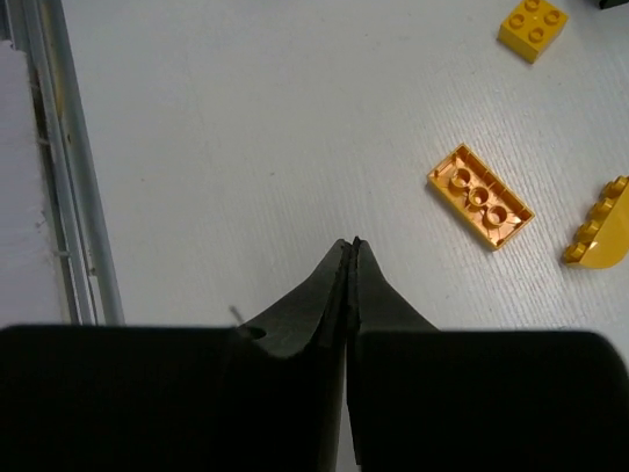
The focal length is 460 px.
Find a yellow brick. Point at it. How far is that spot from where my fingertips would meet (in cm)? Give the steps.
Where the fingertips would meet: at (352, 251), depth ≈ 14.9 cm
Yellow brick: at (532, 26), depth ≈ 29.9 cm
Forward = object depth - fingertip depth = 29.9 - 14.9 = 15.0 cm
Right of the fingertips ≈ 11.2 cm
Down from the fingertips ≈ -13.2 cm
Straight-line distance = sqrt(forward^2 + right^2 + down^2) = sqrt(15.0^2 + 11.2^2 + (-13.2)^2) = 22.9 cm
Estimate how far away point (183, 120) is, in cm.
34.4
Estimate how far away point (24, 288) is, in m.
0.33
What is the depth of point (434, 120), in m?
0.32
